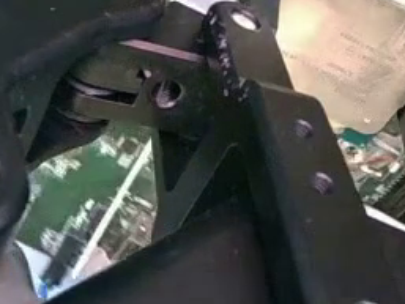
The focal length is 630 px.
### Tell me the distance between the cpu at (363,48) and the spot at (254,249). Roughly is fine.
The cpu at (363,48) and the spot at (254,249) are 8 cm apart.

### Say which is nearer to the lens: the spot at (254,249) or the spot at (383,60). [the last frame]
When the spot at (254,249) and the spot at (383,60) are compared by distance to the camera, the closer is the spot at (254,249).

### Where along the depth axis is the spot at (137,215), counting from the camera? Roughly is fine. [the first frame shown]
The depth of the spot at (137,215) is 22 cm.

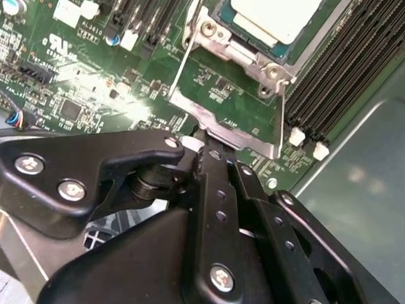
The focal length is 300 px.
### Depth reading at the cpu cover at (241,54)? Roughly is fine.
Looking through the camera, the cpu cover at (241,54) is about 17 cm away.

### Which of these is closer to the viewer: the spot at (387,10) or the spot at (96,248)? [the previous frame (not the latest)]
Measured from the camera, the closer of the spot at (387,10) and the spot at (96,248) is the spot at (387,10).

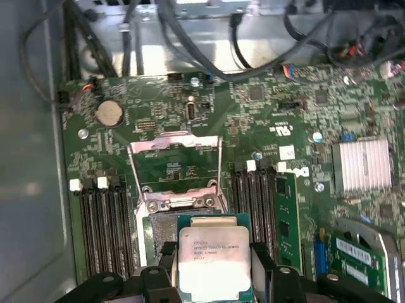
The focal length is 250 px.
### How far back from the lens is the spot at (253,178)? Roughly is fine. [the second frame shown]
From where the picture was taken, the spot at (253,178) is about 13 cm away.

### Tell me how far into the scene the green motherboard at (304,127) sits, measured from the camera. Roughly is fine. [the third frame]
The green motherboard at (304,127) sits 22 cm from the camera.

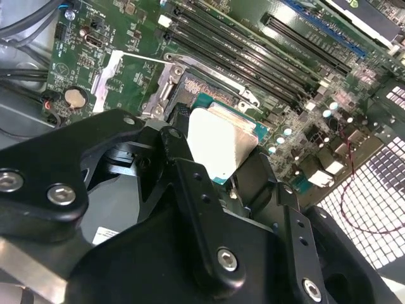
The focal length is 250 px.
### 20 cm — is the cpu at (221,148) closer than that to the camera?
Yep.

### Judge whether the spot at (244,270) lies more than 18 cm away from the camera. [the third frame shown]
Nope.

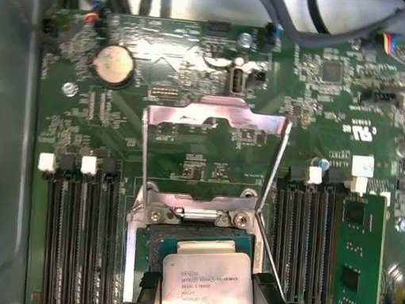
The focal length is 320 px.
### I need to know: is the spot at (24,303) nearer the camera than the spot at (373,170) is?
Yep.

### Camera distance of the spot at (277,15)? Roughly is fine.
In camera coordinates, the spot at (277,15) has a depth of 15 cm.

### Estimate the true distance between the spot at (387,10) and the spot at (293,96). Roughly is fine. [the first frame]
The vector from the spot at (387,10) to the spot at (293,96) has a length of 5 cm.

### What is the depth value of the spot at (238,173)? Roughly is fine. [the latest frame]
Seen from the camera, the spot at (238,173) lies at a depth of 18 cm.

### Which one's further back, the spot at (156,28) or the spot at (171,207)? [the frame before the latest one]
Between the spot at (156,28) and the spot at (171,207), the more distant from the lens is the spot at (156,28).

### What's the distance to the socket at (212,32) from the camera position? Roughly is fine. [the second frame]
The z-distance from the camera to the socket at (212,32) is 16 cm.

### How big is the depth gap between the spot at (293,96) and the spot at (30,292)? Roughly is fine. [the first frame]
Depth-wise, the spot at (293,96) exceeds the spot at (30,292) by 2 cm.

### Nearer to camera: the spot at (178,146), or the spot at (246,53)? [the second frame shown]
Looking at the spot at (178,146) and the spot at (246,53), what sits nearer the lens is the spot at (178,146).

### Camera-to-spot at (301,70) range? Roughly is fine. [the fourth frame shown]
The camera depth at the spot at (301,70) is 22 cm.

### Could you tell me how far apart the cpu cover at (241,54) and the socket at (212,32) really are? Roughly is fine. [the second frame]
Straight-line distance, the cpu cover at (241,54) to the socket at (212,32): 2 cm.

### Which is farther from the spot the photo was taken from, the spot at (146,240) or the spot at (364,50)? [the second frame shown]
Of the spot at (146,240) and the spot at (364,50), the one sitting further away is the spot at (364,50).

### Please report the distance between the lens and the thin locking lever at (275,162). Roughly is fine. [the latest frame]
The estimated depth of the thin locking lever at (275,162) from the camera is 18 cm.

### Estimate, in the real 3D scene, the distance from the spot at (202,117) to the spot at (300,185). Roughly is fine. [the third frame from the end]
distance from the spot at (202,117) to the spot at (300,185) is roughly 10 cm

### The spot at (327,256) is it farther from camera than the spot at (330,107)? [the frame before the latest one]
Nope.

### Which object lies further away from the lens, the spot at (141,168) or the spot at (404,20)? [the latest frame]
Between the spot at (141,168) and the spot at (404,20), the greater distance from the camera belongs to the spot at (404,20).

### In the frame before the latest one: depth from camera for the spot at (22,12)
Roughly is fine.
Looking through the camera, the spot at (22,12) is about 22 cm away.

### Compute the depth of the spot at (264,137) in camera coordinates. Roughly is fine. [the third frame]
The estimated depth of the spot at (264,137) from the camera is 22 cm.

